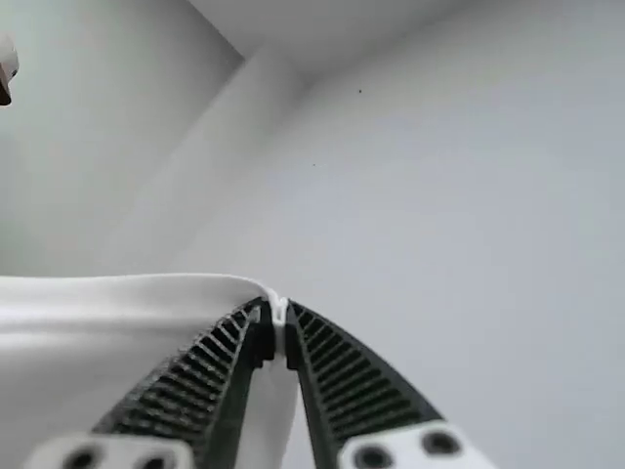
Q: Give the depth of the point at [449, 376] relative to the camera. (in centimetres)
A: 39.6 centimetres.
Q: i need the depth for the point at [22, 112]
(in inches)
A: 42.9 inches.
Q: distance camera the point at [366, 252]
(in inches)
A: 23.3 inches.
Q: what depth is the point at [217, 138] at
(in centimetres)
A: 119.5 centimetres.
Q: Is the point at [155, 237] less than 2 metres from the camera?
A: Yes.
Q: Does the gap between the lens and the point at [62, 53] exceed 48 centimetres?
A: Yes.
